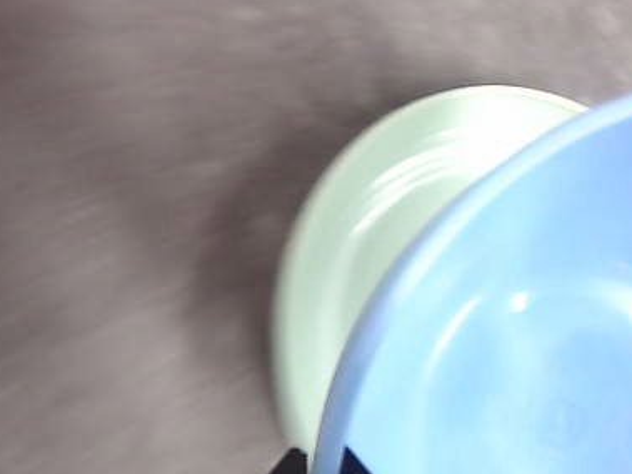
Question: Please identify which of the bowl located at (574,423) and the plate located at (357,236) is nearest the camera.
[A] the plate [B] the bowl
Answer: B

Question: which is nearer, the spot at pixel (169,167) or the spot at pixel (481,373)
[A] the spot at pixel (481,373) [B] the spot at pixel (169,167)
Answer: A

Question: Has the spot at pixel (394,179) got more than 700 millimeters of space between it and the camera?
[A] Yes [B] No
Answer: B

Question: Can you tell if the spot at pixel (164,284) is closer to the camera than the spot at pixel (366,408)?
[A] Yes [B] No
Answer: B

